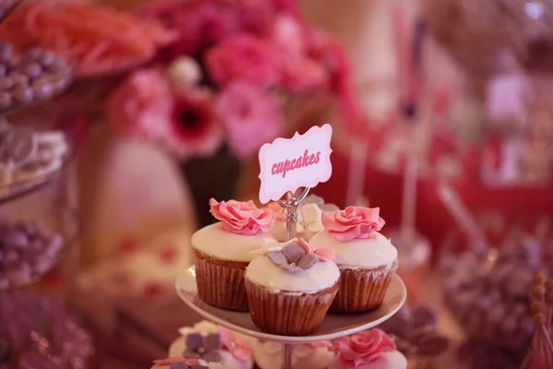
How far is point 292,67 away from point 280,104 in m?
0.13

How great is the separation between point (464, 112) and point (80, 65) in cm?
125

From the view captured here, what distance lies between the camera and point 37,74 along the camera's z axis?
2.81ft

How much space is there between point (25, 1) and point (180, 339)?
0.93m

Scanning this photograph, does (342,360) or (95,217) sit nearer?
(342,360)

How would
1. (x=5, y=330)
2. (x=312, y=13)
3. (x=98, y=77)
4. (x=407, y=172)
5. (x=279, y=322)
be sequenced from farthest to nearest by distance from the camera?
(x=312, y=13) > (x=407, y=172) > (x=98, y=77) > (x=5, y=330) > (x=279, y=322)

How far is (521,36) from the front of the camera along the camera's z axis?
1.59m

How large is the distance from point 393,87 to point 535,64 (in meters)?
0.51

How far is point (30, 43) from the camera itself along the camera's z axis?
1.04 meters

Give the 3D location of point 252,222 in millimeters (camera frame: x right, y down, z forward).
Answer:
(-25, 39, 662)

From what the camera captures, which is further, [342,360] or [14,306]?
[14,306]

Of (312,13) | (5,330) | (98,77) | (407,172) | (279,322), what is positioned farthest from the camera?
(312,13)

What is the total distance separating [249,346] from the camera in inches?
30.5

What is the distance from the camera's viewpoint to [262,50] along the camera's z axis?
3.83 feet

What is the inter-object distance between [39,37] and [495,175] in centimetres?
115

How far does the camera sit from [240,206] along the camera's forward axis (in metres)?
0.68

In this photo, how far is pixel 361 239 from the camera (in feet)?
2.21

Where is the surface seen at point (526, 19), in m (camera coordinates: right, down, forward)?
(0.60, -0.40, 1.56)

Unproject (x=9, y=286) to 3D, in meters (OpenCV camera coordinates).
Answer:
(-0.37, 0.14, 0.91)

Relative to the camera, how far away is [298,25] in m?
1.31

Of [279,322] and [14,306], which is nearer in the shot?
[279,322]

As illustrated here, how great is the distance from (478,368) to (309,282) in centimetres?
55

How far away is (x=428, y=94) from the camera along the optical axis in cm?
185
